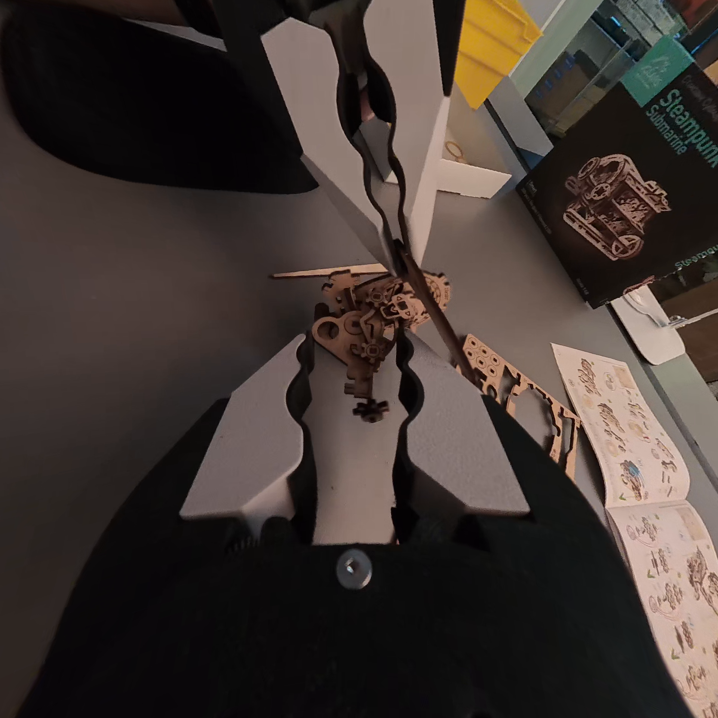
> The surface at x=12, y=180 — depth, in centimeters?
It's about 15.0 cm away.
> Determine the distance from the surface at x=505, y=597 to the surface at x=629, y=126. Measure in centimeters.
It comes to 46.4 cm.
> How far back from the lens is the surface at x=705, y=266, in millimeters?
I'd estimate 2463 mm.
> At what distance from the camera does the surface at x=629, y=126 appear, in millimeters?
Somewhere near 313 mm.
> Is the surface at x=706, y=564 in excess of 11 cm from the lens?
yes
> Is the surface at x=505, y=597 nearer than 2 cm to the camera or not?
no
